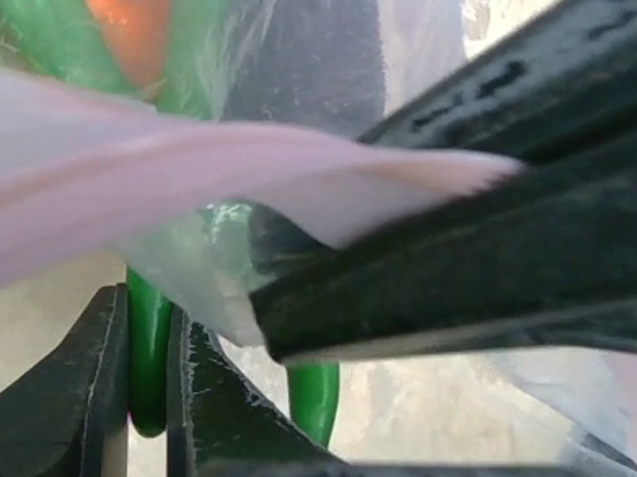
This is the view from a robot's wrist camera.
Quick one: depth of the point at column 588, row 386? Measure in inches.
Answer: The range from the camera to the point at column 588, row 386 is 14.7 inches.
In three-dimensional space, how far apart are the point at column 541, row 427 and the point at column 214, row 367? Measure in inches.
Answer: Going straight from the point at column 541, row 427 to the point at column 214, row 367 covers 11.2 inches.
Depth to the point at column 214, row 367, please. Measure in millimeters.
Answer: The point at column 214, row 367 sits 100 millimeters from the camera.
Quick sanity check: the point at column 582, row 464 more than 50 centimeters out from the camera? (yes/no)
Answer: no
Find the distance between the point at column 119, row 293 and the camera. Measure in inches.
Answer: The depth of the point at column 119, row 293 is 5.2 inches.
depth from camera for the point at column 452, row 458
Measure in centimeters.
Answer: From where the picture was taken, the point at column 452, row 458 is about 31.8 centimeters away.
